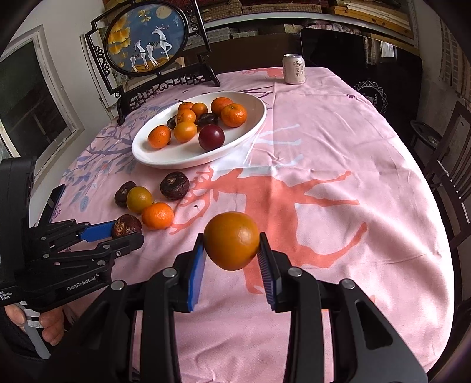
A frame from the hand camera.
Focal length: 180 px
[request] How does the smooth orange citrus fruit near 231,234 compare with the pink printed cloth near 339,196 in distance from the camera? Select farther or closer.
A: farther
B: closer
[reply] B
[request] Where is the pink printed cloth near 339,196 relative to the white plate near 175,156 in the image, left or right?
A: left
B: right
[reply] B
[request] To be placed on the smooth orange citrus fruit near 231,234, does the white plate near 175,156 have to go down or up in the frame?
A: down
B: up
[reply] A
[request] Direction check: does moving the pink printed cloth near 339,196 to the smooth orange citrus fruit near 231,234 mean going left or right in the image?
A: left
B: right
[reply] A
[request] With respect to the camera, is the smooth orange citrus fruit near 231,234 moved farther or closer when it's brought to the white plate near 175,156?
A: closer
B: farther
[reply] B
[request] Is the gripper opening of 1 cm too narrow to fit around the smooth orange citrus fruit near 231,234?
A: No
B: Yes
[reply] B
